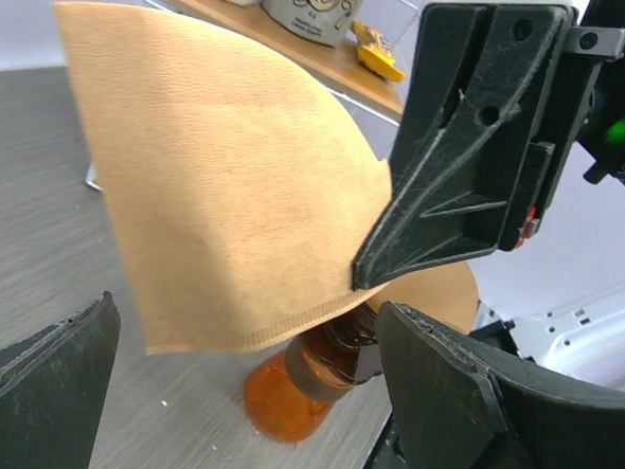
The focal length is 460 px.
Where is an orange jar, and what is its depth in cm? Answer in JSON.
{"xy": [329, 360], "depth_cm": 37.5}
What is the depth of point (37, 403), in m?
0.09
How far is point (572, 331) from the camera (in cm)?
45.1
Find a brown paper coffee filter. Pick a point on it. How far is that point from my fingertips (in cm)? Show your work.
Where the fingertips would meet: at (249, 311), depth ≈ 14.9 cm
Brown paper coffee filter: at (245, 180), depth ≈ 14.3 cm
Forward = object depth - fingertip depth = 14.3 - 14.9 = -0.6 cm
Right of the fingertips ≈ -0.1 cm
Down from the fingertips ≈ -4.2 cm
Straight-line distance = sqrt(forward^2 + right^2 + down^2) = sqrt((-0.6)^2 + (-0.1)^2 + (-4.2)^2) = 4.2 cm
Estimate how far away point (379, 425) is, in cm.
53.0
